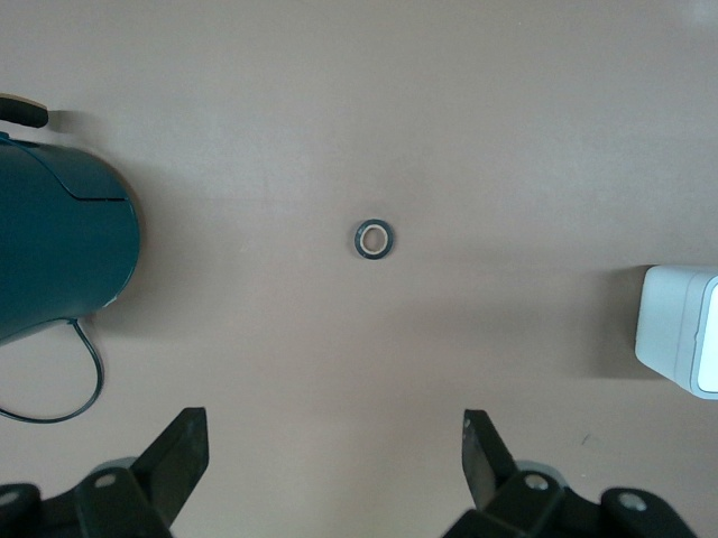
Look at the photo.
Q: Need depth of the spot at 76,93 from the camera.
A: about 566 millimetres
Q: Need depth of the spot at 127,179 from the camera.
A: about 583 millimetres
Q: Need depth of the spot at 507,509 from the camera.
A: about 95 millimetres
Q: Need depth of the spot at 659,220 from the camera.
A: about 590 millimetres
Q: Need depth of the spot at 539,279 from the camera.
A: about 604 millimetres
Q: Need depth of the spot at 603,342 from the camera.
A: about 617 millimetres
